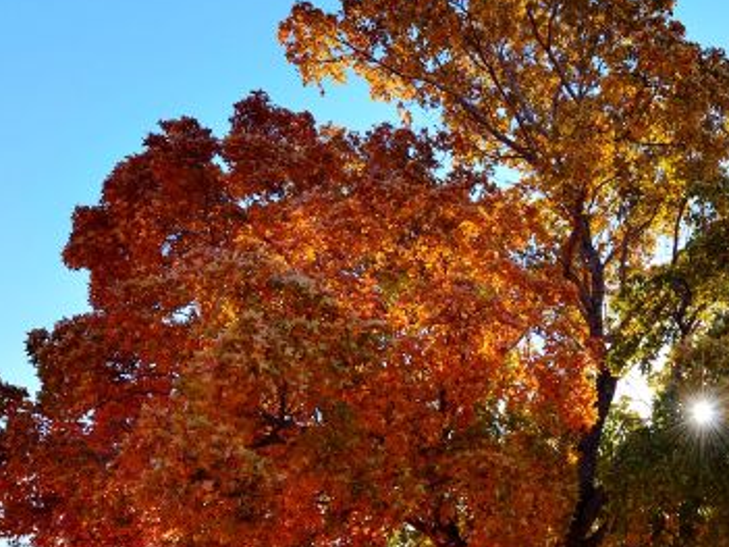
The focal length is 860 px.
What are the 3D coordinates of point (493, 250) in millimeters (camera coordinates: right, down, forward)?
(2155, -391, 14378)

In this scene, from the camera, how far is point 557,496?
11.4 meters

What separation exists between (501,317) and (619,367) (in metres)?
2.88

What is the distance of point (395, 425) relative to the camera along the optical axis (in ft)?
36.8

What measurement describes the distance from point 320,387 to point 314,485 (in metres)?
1.24

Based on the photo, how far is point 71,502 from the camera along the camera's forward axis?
13385 millimetres

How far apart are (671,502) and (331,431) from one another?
477 centimetres

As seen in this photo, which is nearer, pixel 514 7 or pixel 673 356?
pixel 673 356

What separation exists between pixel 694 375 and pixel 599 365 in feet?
9.67

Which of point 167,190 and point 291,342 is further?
point 167,190

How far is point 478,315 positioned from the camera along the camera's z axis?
1172 centimetres

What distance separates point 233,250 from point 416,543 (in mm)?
7502

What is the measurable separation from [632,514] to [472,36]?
29.1ft

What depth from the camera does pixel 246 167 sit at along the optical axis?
15244 millimetres

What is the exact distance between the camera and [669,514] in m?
11.7

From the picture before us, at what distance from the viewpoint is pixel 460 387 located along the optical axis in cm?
1174

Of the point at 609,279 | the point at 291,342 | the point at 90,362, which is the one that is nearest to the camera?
the point at 291,342

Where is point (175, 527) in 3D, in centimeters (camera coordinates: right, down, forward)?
(-214, 301, 1081)

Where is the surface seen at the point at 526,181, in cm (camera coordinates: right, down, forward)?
(311, -176, 1649)

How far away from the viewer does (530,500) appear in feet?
36.2

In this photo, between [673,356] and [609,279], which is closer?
[673,356]

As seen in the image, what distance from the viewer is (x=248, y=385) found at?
399 inches

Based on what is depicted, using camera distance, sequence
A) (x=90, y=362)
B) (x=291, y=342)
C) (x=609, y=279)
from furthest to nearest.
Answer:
1. (x=609, y=279)
2. (x=90, y=362)
3. (x=291, y=342)
